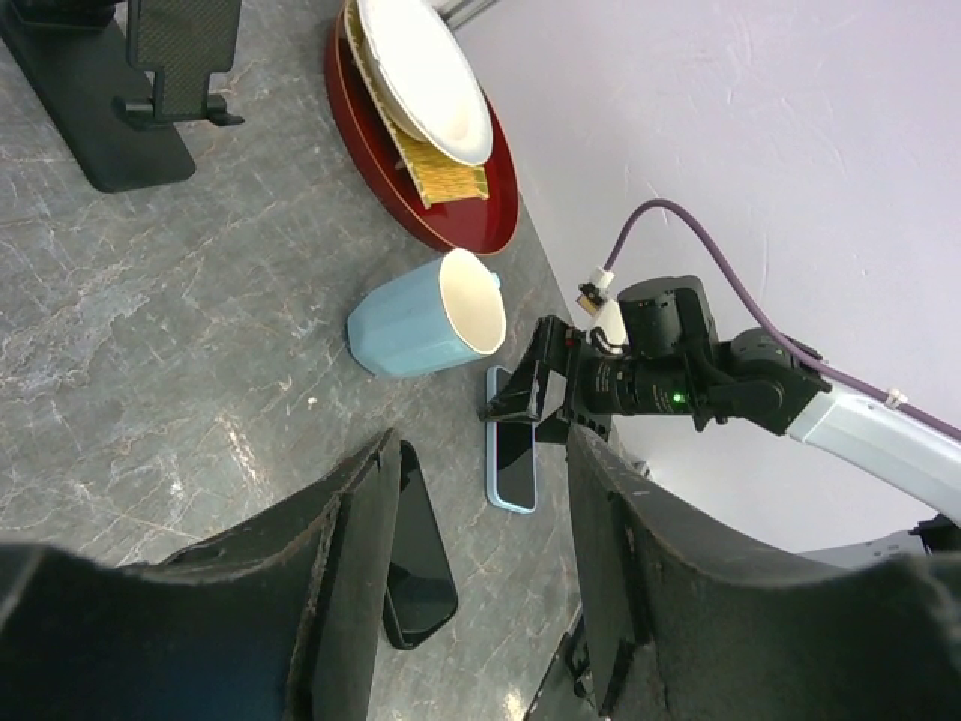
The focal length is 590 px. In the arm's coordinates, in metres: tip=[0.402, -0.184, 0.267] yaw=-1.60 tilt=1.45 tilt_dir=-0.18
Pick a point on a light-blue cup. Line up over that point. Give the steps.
Light-blue cup: at (436, 319)
Going straight down, the gripper lands at: (83, 555)
Gap right in the image ≈ 0.140 m
Gap up in the image ≈ 0.168 m
Image right, in the arm's axes = (cos(yaw), sin(yaw)) = (cos(-1.60), sin(-1.60)) = (-0.029, -1.000)
Image up, in the arm's axes = (-sin(yaw), cos(yaw)) = (1.000, -0.029)
Move = gap right * image right + gap up * image up = 0.140 * (-0.029, -1.000) + 0.168 * (1.000, -0.029) = (0.164, -0.145) m
Target = tip + move = (0.402, -0.184) + (0.164, -0.145) = (0.566, -0.329) m
Distance to move = sqrt(0.164^2 + (-0.145)^2) = 0.219 m
Lined up before moving (within 0.02 m)? 0.219 >= 0.02, so no
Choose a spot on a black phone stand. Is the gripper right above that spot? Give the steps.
Black phone stand: at (78, 60)
Going straight down, the gripper lands at: (83, 555)
Gap right in the image ≈ -0.090 m
Gap up in the image ≈ 0.268 m
Image right, in the arm's axes = (cos(yaw), sin(yaw)) = (cos(-1.60), sin(-1.60)) = (-0.029, -1.000)
Image up, in the arm's axes = (-sin(yaw), cos(yaw)) = (1.000, -0.029)
Move = gap right * image right + gap up * image up = -0.090 * (-0.029, -1.000) + 0.268 * (1.000, -0.029) = (0.271, 0.082) m
Target = tip + move = (0.402, -0.184) + (0.271, 0.082) = (0.673, -0.102) m
Distance to move = sqrt(0.271^2 + 0.082^2) = 0.283 m
Lined up (within 0.02 m)? 0.283 >= 0.02, so no
